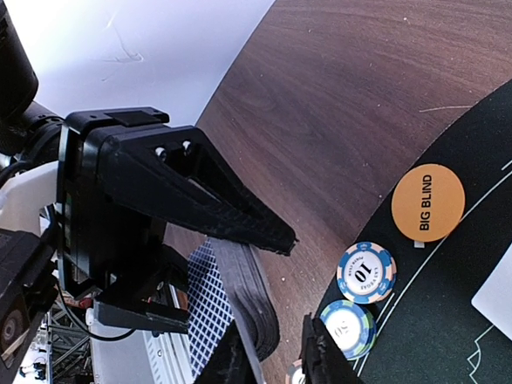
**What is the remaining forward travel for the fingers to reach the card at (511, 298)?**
0.011 m

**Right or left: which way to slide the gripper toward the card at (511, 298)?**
right

